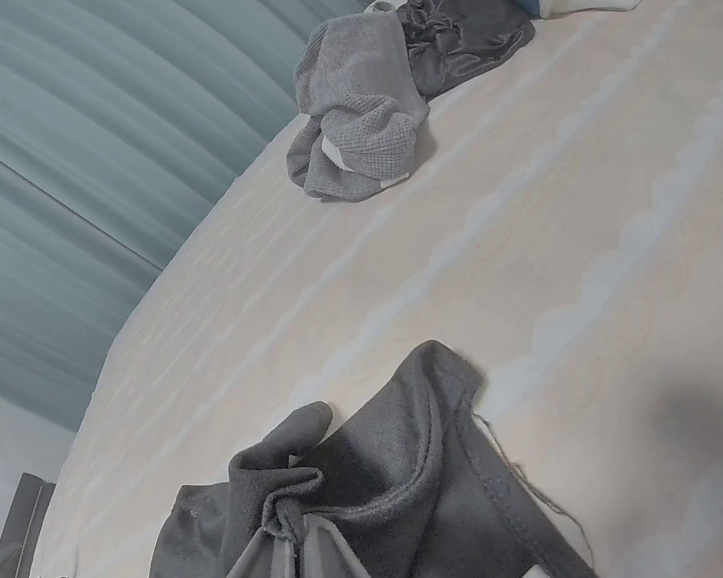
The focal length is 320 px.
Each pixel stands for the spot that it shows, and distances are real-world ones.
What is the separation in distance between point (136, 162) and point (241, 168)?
1.445 ft

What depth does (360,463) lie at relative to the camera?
118 millimetres

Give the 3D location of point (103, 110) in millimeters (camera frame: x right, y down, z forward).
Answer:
(-953, -774, 960)

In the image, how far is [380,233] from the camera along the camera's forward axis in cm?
23.3

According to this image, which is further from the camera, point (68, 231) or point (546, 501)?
point (68, 231)

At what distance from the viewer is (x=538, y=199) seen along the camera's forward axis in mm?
162

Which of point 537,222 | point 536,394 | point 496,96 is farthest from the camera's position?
point 496,96

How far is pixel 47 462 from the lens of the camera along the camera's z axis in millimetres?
1295

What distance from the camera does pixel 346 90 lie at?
0.826ft

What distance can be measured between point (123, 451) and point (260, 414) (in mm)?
307

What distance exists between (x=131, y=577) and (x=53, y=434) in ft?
8.234

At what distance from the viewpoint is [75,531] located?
0.269 meters

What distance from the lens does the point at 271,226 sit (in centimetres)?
41.5

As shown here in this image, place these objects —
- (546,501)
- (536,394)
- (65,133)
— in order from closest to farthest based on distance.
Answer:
(546,501) → (536,394) → (65,133)

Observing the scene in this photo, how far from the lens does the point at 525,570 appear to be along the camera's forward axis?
6.9 centimetres

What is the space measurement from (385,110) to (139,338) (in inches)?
30.12

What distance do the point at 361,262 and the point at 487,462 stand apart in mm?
155

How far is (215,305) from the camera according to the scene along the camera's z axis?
1.254ft

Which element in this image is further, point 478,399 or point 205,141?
point 205,141

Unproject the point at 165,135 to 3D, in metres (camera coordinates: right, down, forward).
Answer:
(-0.741, -0.654, 1.103)

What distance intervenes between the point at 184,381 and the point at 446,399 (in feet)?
0.968

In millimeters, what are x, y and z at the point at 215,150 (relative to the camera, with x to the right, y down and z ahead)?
(-561, -588, 1201)

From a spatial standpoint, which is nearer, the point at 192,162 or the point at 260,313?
the point at 260,313
